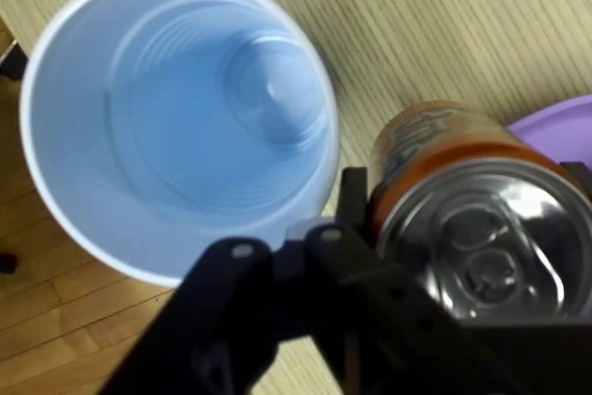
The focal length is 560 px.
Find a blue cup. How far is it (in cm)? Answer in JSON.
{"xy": [179, 119], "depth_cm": 22.8}
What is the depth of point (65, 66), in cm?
16.6
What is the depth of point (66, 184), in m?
0.170
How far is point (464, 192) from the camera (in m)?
0.137
